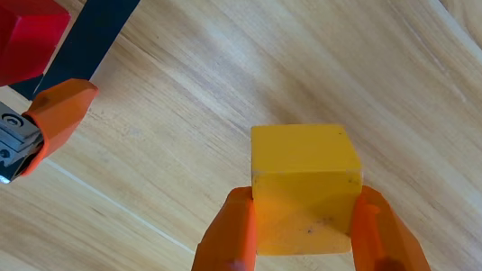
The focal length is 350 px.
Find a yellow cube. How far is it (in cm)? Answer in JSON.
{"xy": [307, 167], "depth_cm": 12.9}
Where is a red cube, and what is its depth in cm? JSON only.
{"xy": [34, 22], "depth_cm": 15.6}
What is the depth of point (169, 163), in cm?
22.1
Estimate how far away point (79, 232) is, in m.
0.245
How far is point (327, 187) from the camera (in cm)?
13.0
